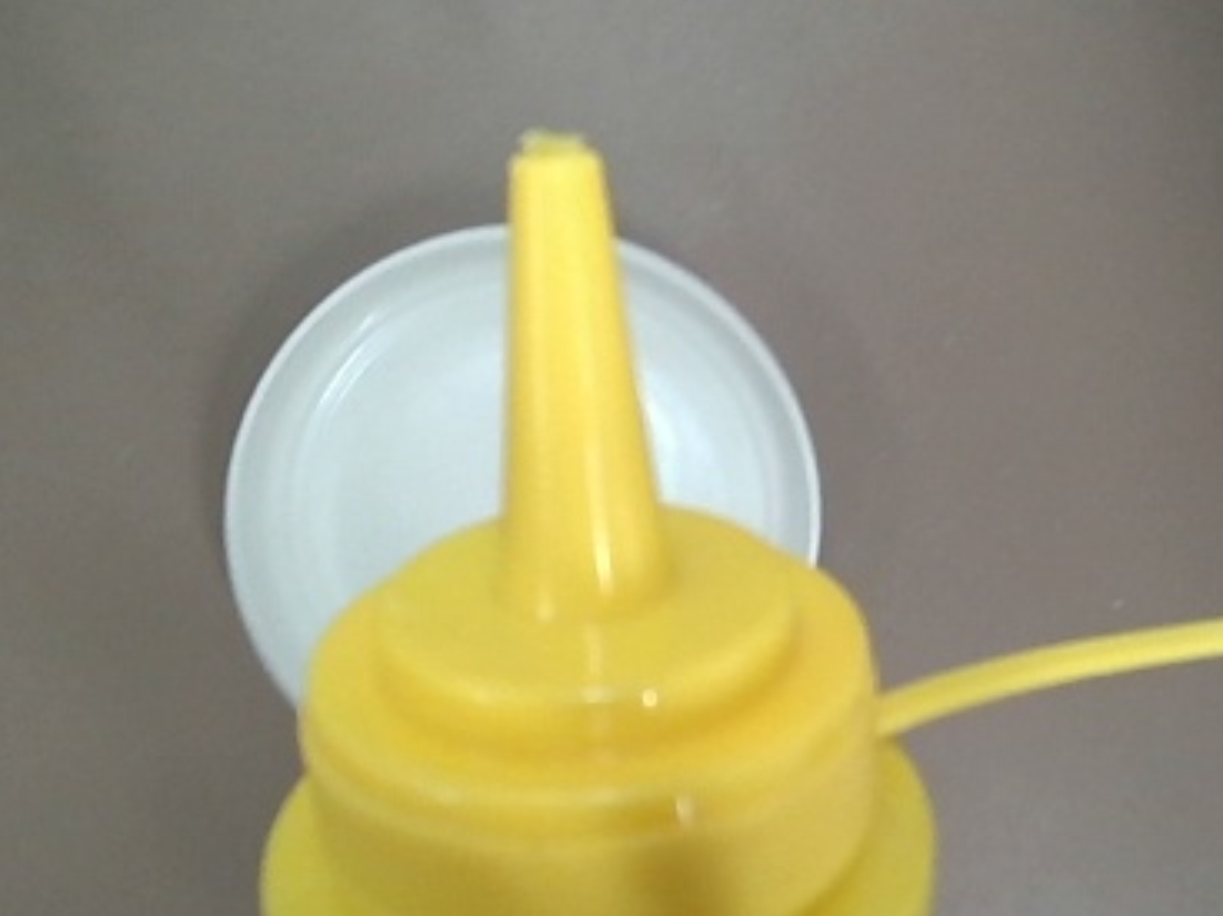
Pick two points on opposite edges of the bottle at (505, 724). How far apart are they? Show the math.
True size ≈ 4.1 cm
Endpoints: (301, 724), (878, 724)
Apparent size = 878 - 301 = 577 px
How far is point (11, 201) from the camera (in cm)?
41.9
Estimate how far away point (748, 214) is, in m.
0.46
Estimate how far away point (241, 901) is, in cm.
46.1
